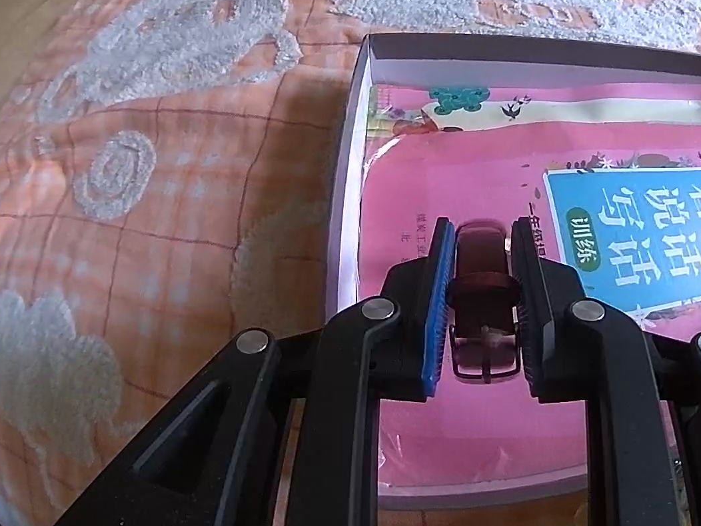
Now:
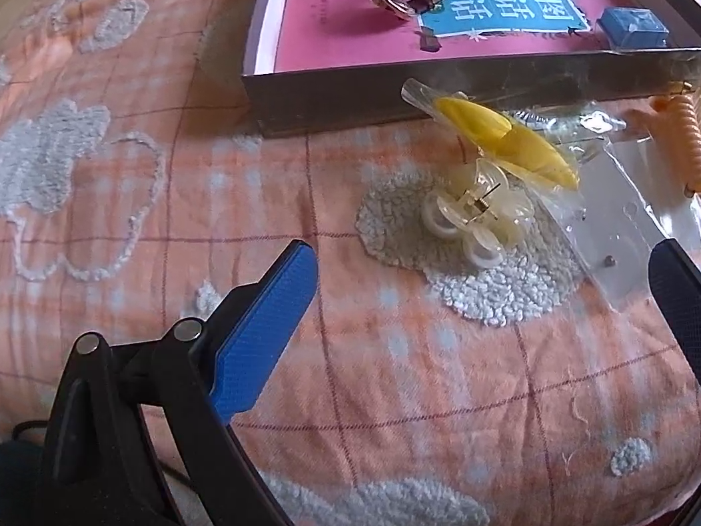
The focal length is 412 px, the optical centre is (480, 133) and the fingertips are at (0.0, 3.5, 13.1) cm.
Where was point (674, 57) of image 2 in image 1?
out of view
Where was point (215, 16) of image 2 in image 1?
[251, 220]
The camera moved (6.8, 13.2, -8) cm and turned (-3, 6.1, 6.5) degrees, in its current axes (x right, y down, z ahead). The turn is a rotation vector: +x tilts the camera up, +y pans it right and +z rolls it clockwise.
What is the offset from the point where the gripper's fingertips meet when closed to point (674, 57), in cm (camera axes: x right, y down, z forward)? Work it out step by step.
Same point in image 1: out of view, so can't triangulate
Depth: about 22.3 cm
Right of the camera: about 11.6 cm
Down from the camera: about -4.6 cm
Offset = (right, down, depth) - fingertips = (11.6, -4.6, 22.3) - (0.0, 3.5, 13.1) = (11.6, -8.1, 9.2) cm
Between the fingers? no
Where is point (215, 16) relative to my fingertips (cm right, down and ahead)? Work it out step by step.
Same point in image 1: (251, 220)
Lens distortion: too large to triangulate
Depth: about 24.4 cm
Right of the camera: about -19.1 cm
Down from the camera: about -8.5 cm
Offset = (right, down, depth) - fingertips = (-19.1, -8.5, 24.4) - (0.0, 3.5, 13.1) = (-19.1, -12.0, 11.3) cm
Between the fingers? no
